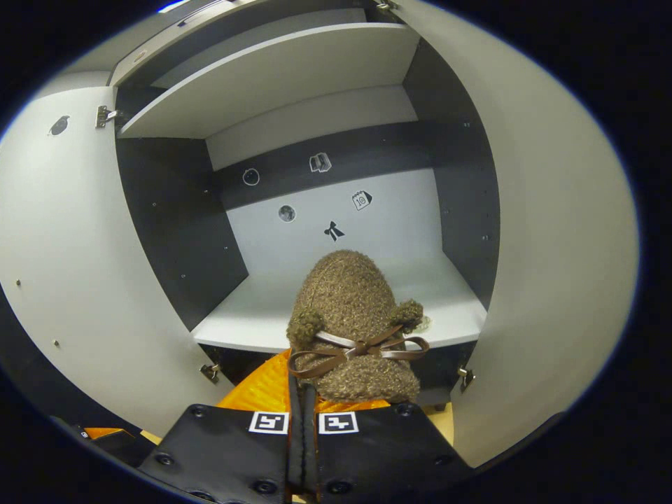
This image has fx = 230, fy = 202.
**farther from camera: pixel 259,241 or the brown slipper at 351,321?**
pixel 259,241

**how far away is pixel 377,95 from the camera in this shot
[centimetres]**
approximately 36.2 centimetres

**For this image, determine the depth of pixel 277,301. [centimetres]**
approximately 40.0 centimetres

